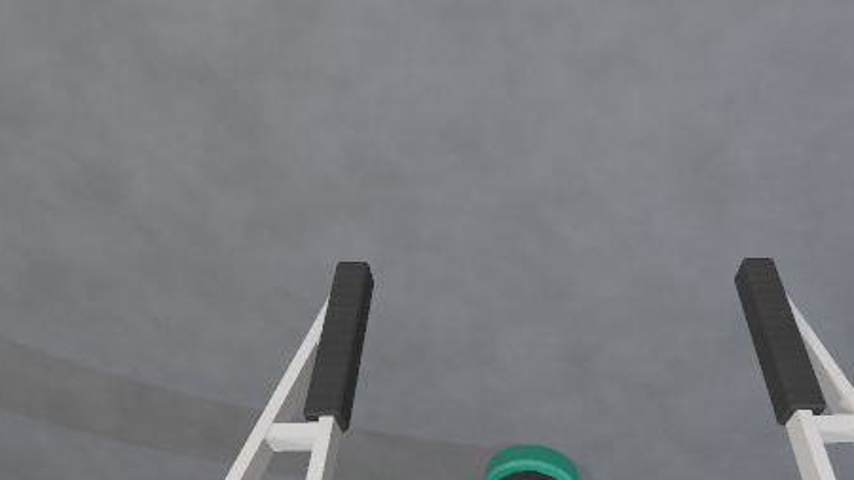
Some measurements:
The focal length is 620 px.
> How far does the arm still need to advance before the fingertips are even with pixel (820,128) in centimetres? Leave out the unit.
23.3
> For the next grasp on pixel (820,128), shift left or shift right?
right
